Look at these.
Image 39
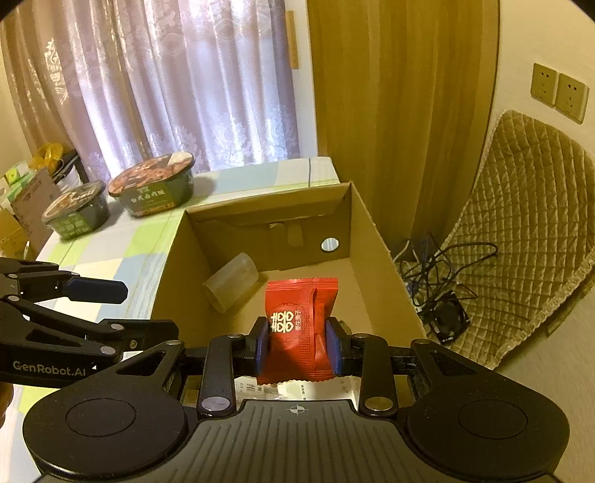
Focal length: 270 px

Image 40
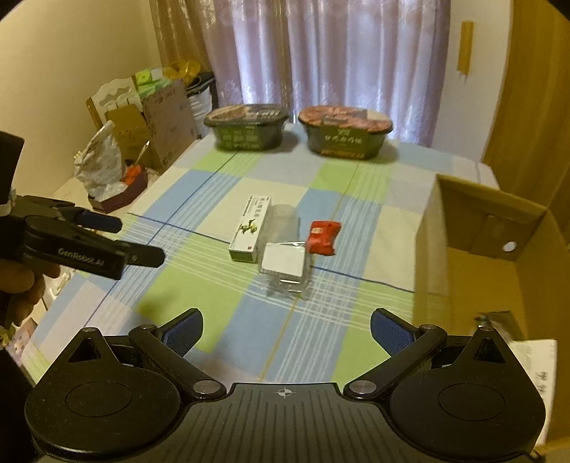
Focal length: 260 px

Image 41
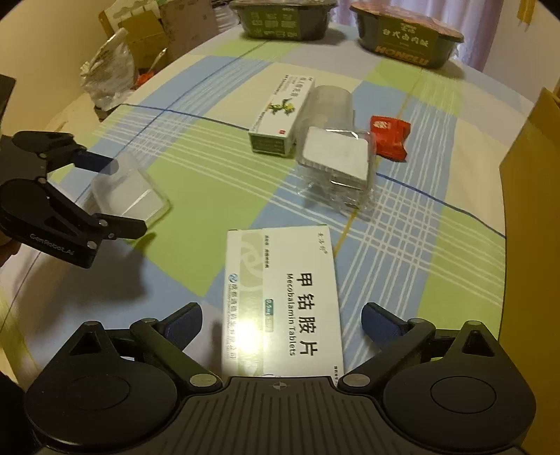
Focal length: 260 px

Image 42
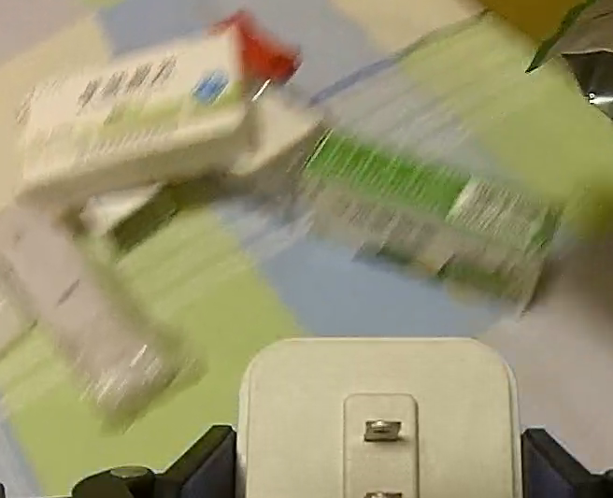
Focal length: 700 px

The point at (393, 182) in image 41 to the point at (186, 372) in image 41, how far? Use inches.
9.0 in.
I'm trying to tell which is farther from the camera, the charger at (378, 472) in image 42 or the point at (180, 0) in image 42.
The point at (180, 0) in image 42.
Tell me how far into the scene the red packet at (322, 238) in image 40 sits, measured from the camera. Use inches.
15.5 in.
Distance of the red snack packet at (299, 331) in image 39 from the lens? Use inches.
5.5 in.
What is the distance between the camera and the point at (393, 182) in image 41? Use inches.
8.8 in.
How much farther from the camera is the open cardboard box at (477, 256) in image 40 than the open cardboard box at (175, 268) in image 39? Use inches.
3.1 in.
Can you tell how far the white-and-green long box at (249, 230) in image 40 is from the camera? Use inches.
15.8 in.
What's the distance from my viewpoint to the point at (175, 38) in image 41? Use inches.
29.8 in.
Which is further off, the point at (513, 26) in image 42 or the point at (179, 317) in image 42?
The point at (513, 26) in image 42.
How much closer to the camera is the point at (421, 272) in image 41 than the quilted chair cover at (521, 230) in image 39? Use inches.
11.3 in.
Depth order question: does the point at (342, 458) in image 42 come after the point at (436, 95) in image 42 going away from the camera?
Nope.
